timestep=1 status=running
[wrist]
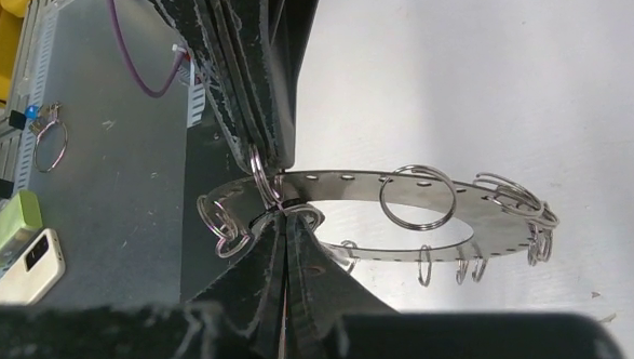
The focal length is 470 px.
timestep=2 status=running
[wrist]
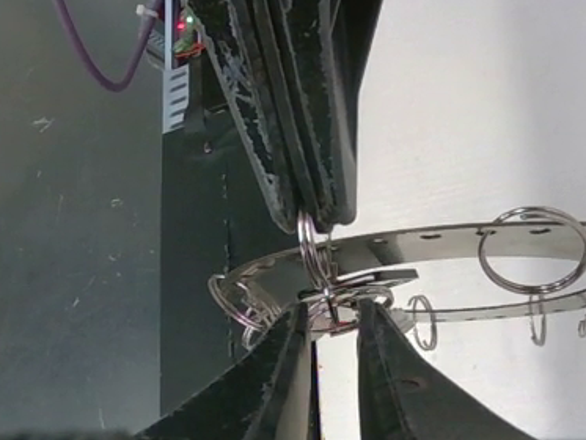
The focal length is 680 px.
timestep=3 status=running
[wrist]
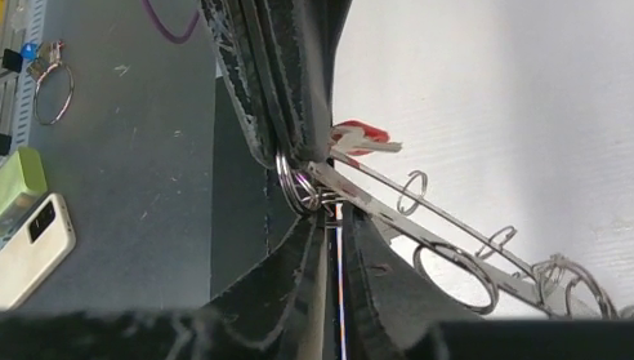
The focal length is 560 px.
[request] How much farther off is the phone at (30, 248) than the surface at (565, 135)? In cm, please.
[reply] 30.3 cm
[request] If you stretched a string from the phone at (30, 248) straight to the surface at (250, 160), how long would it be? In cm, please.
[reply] 33.0 cm
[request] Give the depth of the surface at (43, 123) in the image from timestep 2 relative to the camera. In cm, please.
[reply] 66.5 cm
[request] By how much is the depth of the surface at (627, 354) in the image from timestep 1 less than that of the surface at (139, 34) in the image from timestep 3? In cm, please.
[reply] 35.2 cm
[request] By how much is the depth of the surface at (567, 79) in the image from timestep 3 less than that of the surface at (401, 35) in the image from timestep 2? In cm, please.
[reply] 9.9 cm
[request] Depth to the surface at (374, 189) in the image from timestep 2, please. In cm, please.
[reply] 45.0 cm
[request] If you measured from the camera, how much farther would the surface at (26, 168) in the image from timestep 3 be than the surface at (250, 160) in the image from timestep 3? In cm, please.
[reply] 17.3 cm
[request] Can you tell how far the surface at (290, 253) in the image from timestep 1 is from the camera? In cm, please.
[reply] 10.9 cm
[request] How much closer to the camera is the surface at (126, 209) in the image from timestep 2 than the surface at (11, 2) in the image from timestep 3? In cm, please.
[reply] 28.5 cm
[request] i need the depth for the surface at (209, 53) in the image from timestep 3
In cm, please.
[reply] 57.8 cm
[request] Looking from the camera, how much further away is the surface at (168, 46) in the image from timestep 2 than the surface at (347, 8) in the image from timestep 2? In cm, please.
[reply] 43.4 cm
